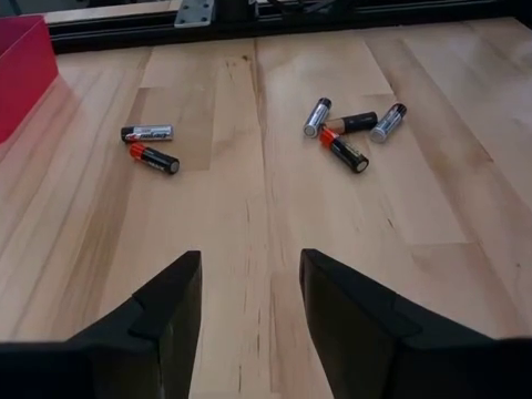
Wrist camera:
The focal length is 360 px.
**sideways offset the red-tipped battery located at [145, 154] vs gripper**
left 7.7 centimetres

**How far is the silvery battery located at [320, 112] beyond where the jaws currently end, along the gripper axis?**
approximately 24.6 centimetres

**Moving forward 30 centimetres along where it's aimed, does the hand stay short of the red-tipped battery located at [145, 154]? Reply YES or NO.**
NO

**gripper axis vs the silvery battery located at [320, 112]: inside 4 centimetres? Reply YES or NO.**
NO

